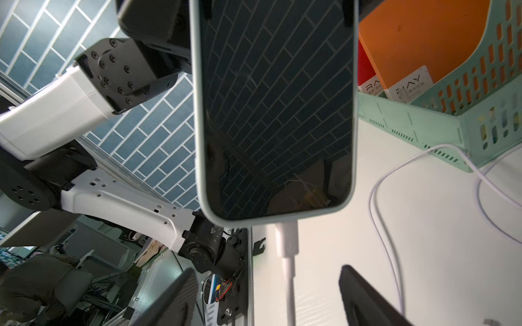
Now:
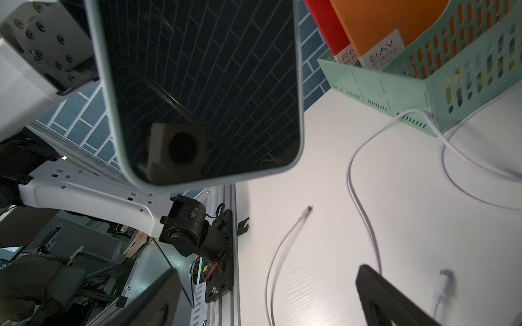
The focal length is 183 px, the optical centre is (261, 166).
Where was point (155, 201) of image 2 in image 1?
[178, 215]
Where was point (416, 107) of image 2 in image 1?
[449, 143]
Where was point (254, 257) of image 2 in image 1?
[270, 281]
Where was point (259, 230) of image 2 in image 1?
[275, 252]
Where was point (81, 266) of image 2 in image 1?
[88, 270]
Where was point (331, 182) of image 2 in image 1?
[354, 210]
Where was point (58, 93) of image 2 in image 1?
[113, 112]
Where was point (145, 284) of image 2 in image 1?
[153, 296]
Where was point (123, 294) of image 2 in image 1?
[130, 305]
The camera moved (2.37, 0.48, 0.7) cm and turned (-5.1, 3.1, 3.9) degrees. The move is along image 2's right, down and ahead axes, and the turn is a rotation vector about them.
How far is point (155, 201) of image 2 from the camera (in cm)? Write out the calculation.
In image 1: (178, 215)
Lens distortion: small
With the camera's turn undone = (178, 215) rotated by (5.1, -3.1, -3.9) degrees = (171, 205)
Shift in x = 171 - 155 = 16 px
Pixels from centre = 171 - 261 = -90 px
Depth = (focal length * move right - pixels from centre * move ahead) / shift = (183 * 2.37 - (-90) * 0.7) / 16 = (433.71 - (-63)) / 16 = 496.71 / 16 = 31.0 cm
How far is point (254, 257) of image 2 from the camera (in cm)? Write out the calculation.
In image 1: (270, 281)
Lens distortion: small, but non-square pixels can throw off triangulation
Depth ~ 34.2 cm
